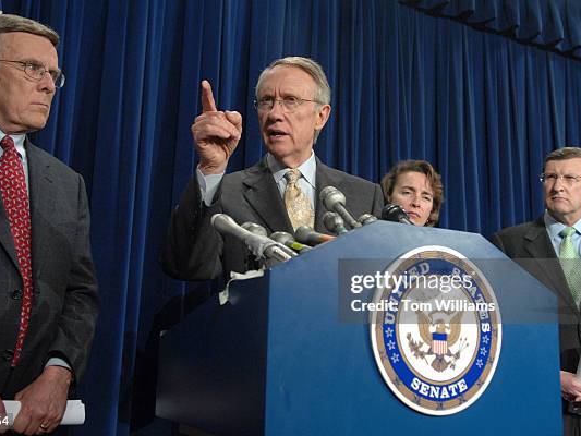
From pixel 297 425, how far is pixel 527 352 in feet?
1.38

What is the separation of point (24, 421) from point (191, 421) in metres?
0.46

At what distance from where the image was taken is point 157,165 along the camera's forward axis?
99.0 inches

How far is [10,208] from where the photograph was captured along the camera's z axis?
155 centimetres

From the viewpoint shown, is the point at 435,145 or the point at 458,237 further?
the point at 435,145

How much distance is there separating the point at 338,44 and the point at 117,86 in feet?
4.24

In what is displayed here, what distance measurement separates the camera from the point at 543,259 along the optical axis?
245 cm

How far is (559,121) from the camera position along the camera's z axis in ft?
12.9

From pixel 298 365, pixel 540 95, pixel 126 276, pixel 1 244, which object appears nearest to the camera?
pixel 298 365

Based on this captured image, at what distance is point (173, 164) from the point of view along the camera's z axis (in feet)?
8.28

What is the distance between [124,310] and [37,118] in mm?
836

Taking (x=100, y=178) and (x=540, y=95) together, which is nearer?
(x=100, y=178)

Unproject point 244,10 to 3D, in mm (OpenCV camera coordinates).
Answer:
(-209, -948, 2823)

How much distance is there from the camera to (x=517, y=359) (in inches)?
39.7

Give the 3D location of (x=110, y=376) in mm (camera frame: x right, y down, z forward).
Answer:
(-624, 550, 2134)

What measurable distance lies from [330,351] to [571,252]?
1.90 meters

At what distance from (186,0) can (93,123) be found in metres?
0.71

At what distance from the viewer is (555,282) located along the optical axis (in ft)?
7.81

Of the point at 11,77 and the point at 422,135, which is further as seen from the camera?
the point at 422,135

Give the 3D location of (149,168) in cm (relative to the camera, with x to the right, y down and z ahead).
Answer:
(-55, -19, 241)

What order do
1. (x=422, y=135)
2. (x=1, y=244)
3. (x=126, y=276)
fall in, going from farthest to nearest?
1. (x=422, y=135)
2. (x=126, y=276)
3. (x=1, y=244)

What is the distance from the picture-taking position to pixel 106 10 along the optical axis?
251 cm

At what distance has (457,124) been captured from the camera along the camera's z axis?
3447mm
